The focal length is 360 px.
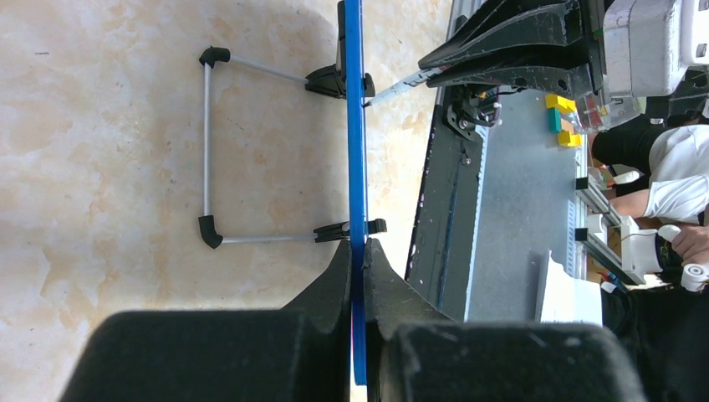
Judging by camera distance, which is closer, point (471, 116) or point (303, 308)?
point (303, 308)

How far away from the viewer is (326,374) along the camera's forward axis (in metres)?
0.05

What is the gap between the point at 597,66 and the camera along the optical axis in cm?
20.9

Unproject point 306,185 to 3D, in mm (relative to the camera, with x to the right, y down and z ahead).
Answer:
(-50, -15, 339)

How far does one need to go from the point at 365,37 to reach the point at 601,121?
68.1 centimetres

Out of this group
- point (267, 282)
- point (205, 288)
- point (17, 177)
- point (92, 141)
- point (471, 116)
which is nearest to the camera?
point (17, 177)

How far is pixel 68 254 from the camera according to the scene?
0.711ft

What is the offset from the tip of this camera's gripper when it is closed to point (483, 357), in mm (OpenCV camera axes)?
(11, -6, -118)

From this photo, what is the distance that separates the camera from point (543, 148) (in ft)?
2.41

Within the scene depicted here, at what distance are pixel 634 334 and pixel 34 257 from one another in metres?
1.26

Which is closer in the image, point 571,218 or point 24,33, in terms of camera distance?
point 24,33

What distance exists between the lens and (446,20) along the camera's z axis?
547mm

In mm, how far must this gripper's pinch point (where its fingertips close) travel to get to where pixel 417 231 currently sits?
299

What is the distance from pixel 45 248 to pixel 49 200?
28mm

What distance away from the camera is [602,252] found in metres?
0.84

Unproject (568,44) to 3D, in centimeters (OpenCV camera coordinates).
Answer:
(11.7, -8.7, 20.0)

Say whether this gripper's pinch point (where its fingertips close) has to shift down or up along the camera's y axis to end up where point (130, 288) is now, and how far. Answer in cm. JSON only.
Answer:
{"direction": "down", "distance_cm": 3.8}

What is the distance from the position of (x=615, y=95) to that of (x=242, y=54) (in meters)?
0.27

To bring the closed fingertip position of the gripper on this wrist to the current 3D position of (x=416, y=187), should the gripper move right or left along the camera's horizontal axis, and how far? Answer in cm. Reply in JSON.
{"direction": "right", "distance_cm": 7.0}

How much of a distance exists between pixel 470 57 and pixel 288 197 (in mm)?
187

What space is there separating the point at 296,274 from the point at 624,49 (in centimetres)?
27.2

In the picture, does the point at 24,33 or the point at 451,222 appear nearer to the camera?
the point at 24,33

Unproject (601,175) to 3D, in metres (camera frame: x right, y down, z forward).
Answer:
(0.647, -0.069, 0.960)

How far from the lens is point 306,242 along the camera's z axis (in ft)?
1.09

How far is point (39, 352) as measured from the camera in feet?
0.67

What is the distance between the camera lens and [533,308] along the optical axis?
614 mm

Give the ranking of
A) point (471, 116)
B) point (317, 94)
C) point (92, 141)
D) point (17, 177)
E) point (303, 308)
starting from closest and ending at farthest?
point (303, 308) < point (17, 177) < point (92, 141) < point (317, 94) < point (471, 116)
